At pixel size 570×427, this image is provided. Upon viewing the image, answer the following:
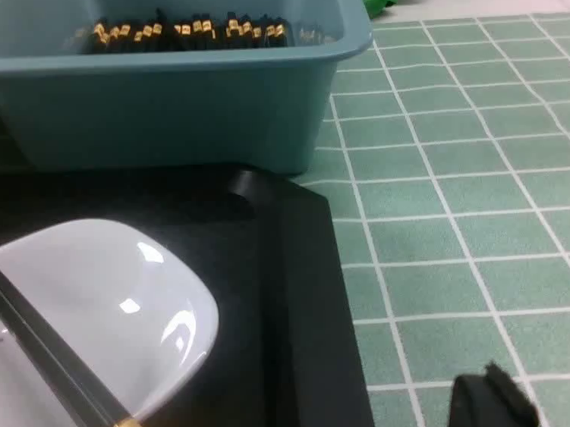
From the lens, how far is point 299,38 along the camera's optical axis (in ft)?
1.831

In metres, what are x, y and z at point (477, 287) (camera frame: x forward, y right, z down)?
(0.327, 0.092, 0.036)

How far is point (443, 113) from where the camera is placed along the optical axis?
1.526 ft

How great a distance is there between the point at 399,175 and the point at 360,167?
2.4 centimetres

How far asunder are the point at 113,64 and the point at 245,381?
16.6 cm

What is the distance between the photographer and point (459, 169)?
0.409 m

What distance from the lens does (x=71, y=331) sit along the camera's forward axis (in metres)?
0.302

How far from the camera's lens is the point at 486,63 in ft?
1.719

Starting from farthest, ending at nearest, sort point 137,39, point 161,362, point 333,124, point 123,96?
point 137,39, point 333,124, point 123,96, point 161,362

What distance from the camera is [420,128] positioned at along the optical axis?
449 millimetres

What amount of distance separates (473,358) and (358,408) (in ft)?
0.257

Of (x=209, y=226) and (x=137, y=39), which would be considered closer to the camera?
(x=209, y=226)

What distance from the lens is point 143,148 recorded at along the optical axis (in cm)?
39.3

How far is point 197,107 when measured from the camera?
0.367m

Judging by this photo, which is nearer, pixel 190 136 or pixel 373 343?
pixel 373 343

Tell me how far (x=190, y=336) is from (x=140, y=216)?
0.410 feet

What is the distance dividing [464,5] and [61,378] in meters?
0.505

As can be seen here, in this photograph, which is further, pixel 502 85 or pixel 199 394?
pixel 502 85

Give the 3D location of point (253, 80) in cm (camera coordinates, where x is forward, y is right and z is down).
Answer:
(35.2, -1.6, -6.7)

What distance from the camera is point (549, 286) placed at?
1.072 ft

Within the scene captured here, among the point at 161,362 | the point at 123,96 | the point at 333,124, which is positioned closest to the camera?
the point at 161,362

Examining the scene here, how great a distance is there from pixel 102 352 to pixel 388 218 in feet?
0.549

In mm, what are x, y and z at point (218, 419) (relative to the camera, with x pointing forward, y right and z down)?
(268, -26, 81)
